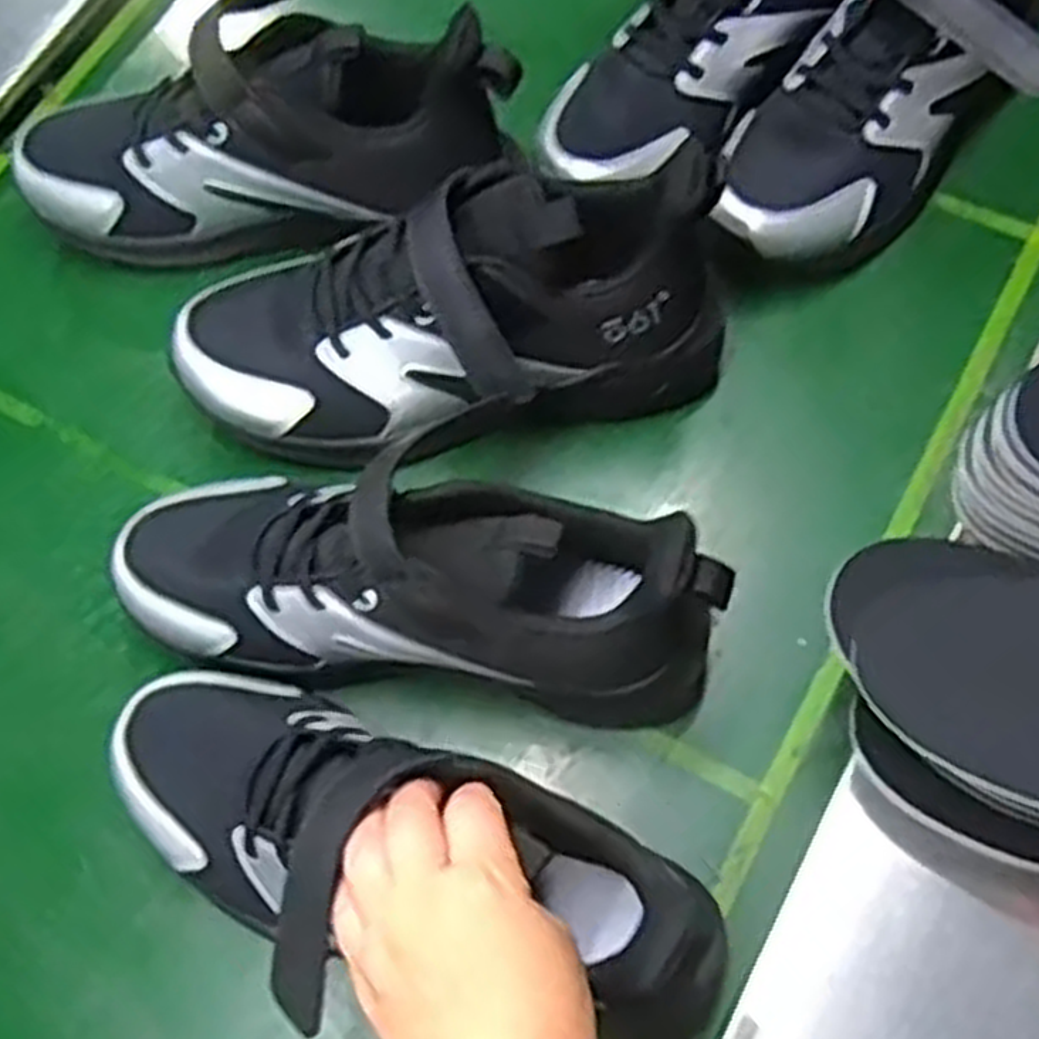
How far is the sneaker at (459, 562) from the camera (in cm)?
48.3
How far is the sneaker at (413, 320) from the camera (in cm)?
51.1
